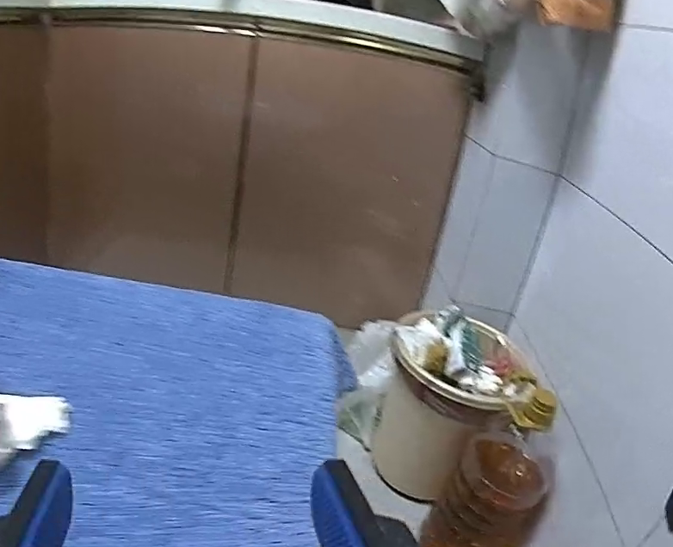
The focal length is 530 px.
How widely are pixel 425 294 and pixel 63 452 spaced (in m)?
1.011

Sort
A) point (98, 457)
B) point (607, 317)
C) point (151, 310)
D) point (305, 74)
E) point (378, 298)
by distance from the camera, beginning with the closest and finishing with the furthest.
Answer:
point (98, 457) < point (151, 310) < point (607, 317) < point (305, 74) < point (378, 298)

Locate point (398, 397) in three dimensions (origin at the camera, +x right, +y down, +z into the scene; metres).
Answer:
(0.114, 0.211, 0.902)

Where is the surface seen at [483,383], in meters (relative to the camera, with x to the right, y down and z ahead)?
(0.260, 0.179, 0.878)

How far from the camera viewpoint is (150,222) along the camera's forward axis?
44.57 inches

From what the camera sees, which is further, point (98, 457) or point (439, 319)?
point (439, 319)

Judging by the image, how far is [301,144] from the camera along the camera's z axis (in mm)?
1079

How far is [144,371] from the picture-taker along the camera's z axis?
0.390 m

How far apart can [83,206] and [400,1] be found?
3.457 feet

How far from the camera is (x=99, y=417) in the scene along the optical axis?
33.1 centimetres

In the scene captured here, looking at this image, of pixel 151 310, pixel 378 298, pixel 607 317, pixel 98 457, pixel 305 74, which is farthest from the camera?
pixel 378 298

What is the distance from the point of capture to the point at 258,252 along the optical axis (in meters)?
1.175

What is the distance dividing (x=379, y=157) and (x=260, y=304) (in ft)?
2.165

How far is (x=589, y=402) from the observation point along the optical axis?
727mm

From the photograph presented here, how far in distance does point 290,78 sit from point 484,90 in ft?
1.278

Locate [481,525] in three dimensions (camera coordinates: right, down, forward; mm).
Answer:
(247, 376, 738)

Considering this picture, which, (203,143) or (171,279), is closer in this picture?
(203,143)

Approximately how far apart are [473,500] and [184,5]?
40.41 inches

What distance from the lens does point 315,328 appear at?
50.9cm

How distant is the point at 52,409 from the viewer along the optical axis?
0.314 metres

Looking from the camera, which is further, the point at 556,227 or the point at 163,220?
the point at 163,220

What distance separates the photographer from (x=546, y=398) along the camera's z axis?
0.712m

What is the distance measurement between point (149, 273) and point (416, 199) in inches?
25.03
